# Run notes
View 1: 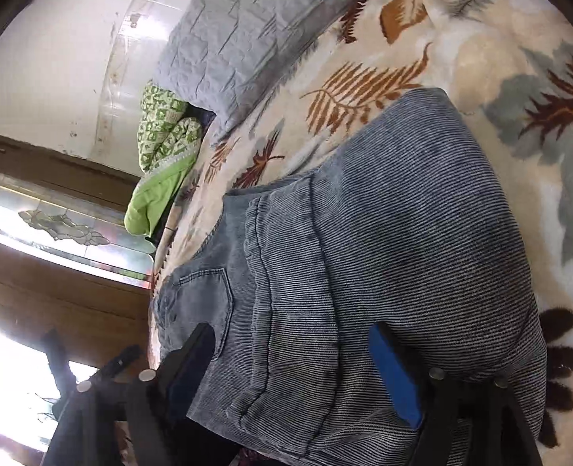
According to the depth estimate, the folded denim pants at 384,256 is eleven centimetres from the camera.
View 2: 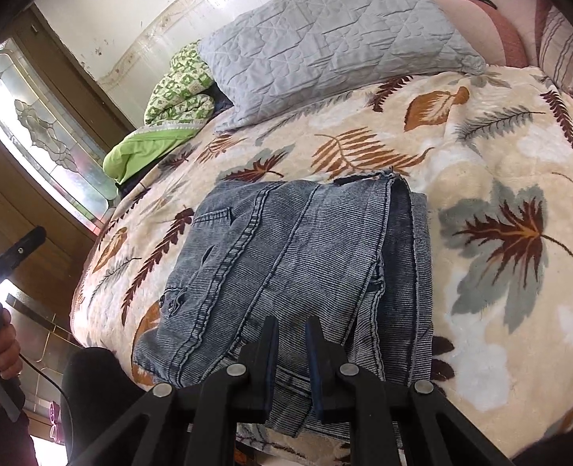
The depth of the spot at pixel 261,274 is seventeen centimetres.
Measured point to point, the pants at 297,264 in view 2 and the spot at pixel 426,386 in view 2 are twelve centimetres apart.
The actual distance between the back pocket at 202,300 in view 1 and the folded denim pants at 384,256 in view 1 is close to twenty-three centimetres.
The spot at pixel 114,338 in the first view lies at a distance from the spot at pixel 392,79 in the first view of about one hundred twenty-two centimetres.
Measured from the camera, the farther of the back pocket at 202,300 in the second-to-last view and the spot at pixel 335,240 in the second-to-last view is the back pocket at 202,300 in the second-to-last view.
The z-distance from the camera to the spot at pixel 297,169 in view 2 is thirty-three centimetres.
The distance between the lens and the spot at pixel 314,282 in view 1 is fourteen centimetres.
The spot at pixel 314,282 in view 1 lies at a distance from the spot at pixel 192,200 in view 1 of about fifty-four centimetres.
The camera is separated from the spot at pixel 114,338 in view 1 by eighty centimetres.
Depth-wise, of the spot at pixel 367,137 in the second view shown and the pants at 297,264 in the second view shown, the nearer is the pants at 297,264 in the second view shown.
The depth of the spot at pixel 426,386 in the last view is six centimetres.
